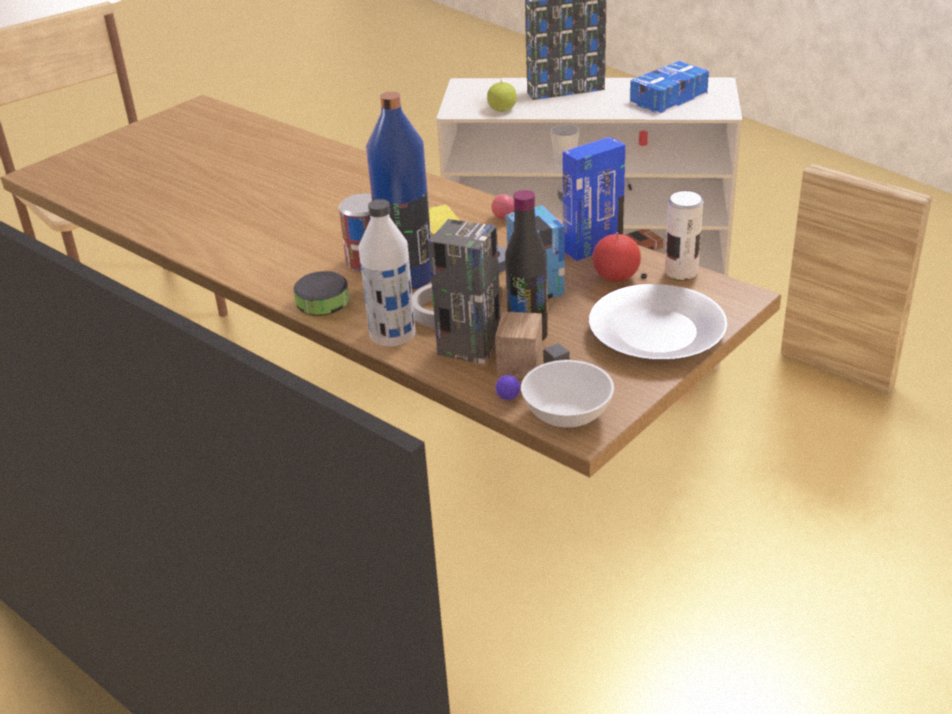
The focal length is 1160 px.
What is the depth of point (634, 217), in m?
2.921
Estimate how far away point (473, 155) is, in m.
2.939
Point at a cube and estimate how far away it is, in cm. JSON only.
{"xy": [555, 354], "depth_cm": 163.8}
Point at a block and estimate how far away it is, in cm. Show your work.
Location: (518, 343)
Edges: (518, 312), (518, 378)
Span in the image = 378 - 312 = 66 px
True span ≈ 9.2 cm
Distance from the camera = focal length · true span / span in the image = 1160 · 9.2 / 66 = 161.7 cm
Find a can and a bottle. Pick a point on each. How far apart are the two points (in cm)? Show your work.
Can: pixel (321, 293), depth ≈ 178.9 cm
Bottle: pixel (401, 182), depth ≈ 174.3 cm
Gap in the image plane ≈ 20.8 cm
Depth gap = 178.9 - 174.3 = 4.6 cm
Distance = √(gap in the image plane² + depth gap²) = √(20.8² + 4.6²) = 21.3 cm
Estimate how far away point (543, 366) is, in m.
1.585
